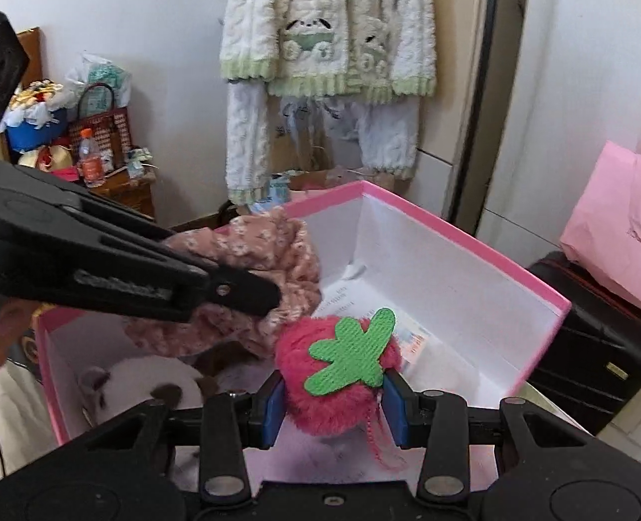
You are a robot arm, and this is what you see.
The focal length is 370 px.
closest to lens, the spot at pixel (50, 141) or the pink box at (467, 260)	pink box at (467, 260)
farther one between the plush strawberry at (337, 375) and the spot at pixel (282, 169)	spot at pixel (282, 169)
the spot at pixel (160, 139) distance from viewpoint (millimetres)	1275
